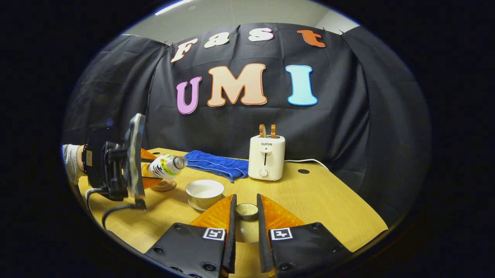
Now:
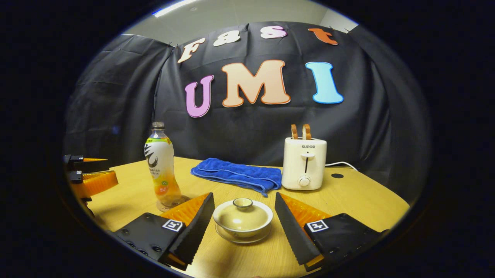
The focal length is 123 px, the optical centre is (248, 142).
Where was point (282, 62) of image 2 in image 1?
[263, 66]
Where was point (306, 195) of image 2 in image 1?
[266, 185]
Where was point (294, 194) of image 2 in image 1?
[257, 183]
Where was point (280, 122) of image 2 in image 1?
[256, 121]
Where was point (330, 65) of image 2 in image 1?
[310, 68]
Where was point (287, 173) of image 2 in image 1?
[251, 165]
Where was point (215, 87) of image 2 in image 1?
[203, 88]
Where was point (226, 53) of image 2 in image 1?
[214, 56]
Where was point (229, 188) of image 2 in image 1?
[205, 175]
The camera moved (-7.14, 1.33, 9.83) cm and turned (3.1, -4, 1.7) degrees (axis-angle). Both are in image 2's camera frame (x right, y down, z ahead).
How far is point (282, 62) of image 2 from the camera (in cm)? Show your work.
Same point in image 1: (263, 66)
Lens distortion: too large to triangulate
Estimated depth ≈ 56.3 cm
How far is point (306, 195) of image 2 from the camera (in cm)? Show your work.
Same point in image 1: (266, 185)
Lens distortion: too large to triangulate
Estimated depth ≈ 29.2 cm
